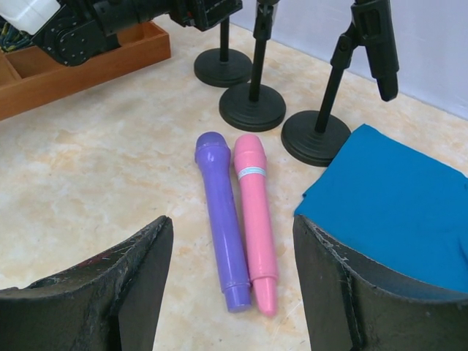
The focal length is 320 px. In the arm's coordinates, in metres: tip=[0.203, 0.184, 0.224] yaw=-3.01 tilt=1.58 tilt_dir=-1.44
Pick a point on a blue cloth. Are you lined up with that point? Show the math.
Blue cloth: at (425, 219)
Where the gripper would land if lowered vertically: (218, 340)
Gap right in the picture ≈ 0.259 m
Gap up in the picture ≈ 0.139 m
Picture right, in the arm's axes = (cos(yaw), sin(yaw)) = (cos(-3.01), sin(-3.01)) = (-0.991, -0.131)
Picture up, in the arm's axes = (-sin(yaw), cos(yaw)) = (0.131, -0.991)
Move = gap right × picture right + gap up × picture up = 0.259 × (-0.991, -0.131) + 0.139 × (0.131, -0.991) = (-0.238, -0.172) m
New position = tip + move = (0.203, 0.184) + (-0.238, -0.172) = (-0.035, 0.012) m
Distance to move = √((-0.238)² + (-0.172)²) = 0.294 m
Lined up (within 0.02 m)? 0.294 ≥ 0.02, so no
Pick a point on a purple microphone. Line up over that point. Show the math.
Purple microphone: at (212, 157)
Where the gripper would land if lowered vertically: (218, 340)
Gap right in the picture ≈ -0.017 m
Gap up in the picture ≈ 0.204 m
Picture right, in the arm's axes = (cos(yaw), sin(yaw)) = (cos(-3.01), sin(-3.01)) = (-0.991, -0.131)
Picture up, in the arm's axes = (-sin(yaw), cos(yaw)) = (0.131, -0.991)
Move = gap right × picture right + gap up × picture up = -0.017 × (-0.991, -0.131) + 0.204 × (0.131, -0.991) = (0.044, -0.200) m
New position = tip + move = (0.203, 0.184) + (0.044, -0.200) = (0.247, -0.016) m
Distance to move = √(0.044² + (-0.200)²) = 0.205 m
Already lined up (within 0.02 m)? 0.205 ≥ 0.02, so no
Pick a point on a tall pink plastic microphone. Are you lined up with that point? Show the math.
Tall pink plastic microphone: at (251, 159)
Where the gripper would land if lowered vertically: (218, 340)
Gap right in the picture ≈ 0.032 m
Gap up in the picture ≈ 0.206 m
Picture right, in the arm's axes = (cos(yaw), sin(yaw)) = (cos(-3.01), sin(-3.01)) = (-0.991, -0.131)
Picture up, in the arm's axes = (-sin(yaw), cos(yaw)) = (0.131, -0.991)
Move = gap right × picture right + gap up × picture up = 0.032 × (-0.991, -0.131) + 0.206 × (0.131, -0.991) = (-0.005, -0.208) m
New position = tip + move = (0.203, 0.184) + (-0.005, -0.208) = (0.198, -0.024) m
Distance to move = √((-0.005)² + (-0.208)²) = 0.208 m
Lined up (within 0.02 m)? 0.208 ≥ 0.02, so no
